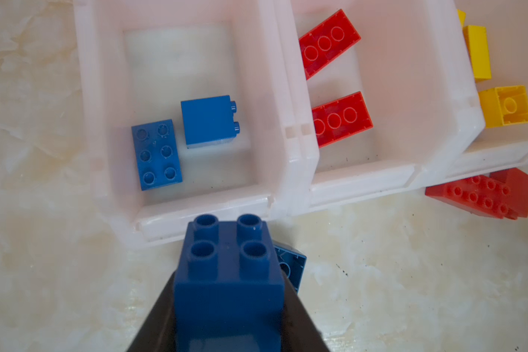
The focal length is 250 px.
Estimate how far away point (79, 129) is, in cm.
20.8
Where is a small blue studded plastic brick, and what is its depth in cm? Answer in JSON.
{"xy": [209, 124], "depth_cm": 18.7}
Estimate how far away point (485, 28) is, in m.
0.231
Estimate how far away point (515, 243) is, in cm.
24.6
